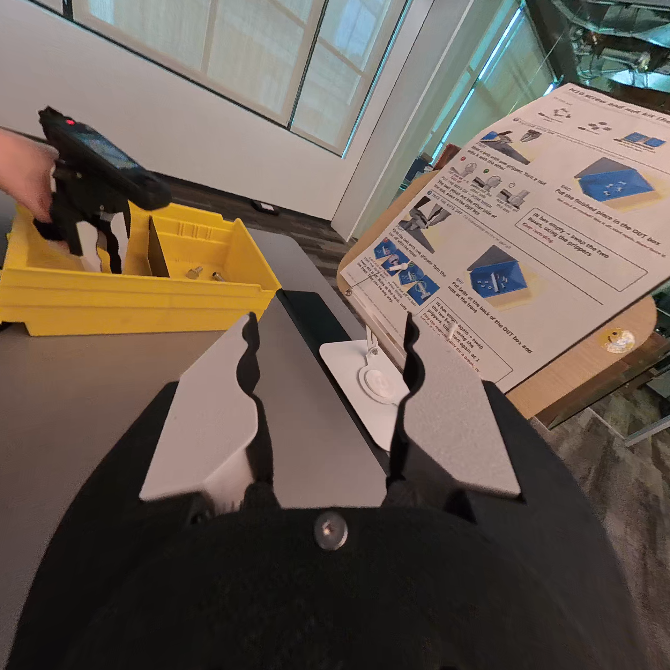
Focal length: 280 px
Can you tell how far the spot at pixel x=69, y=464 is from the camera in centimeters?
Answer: 25.2 cm
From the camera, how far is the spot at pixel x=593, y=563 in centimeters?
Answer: 4.9 cm
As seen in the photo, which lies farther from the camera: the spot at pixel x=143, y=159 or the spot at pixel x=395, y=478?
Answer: the spot at pixel x=143, y=159
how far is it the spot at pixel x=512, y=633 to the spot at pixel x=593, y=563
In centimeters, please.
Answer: 2.3 cm
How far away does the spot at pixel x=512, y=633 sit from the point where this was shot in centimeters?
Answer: 3.9 cm
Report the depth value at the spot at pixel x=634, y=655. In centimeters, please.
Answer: 4.0 cm
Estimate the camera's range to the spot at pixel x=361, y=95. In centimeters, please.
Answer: 286.0 cm
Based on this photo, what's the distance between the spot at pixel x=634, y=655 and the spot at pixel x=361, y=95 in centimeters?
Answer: 376.4 cm
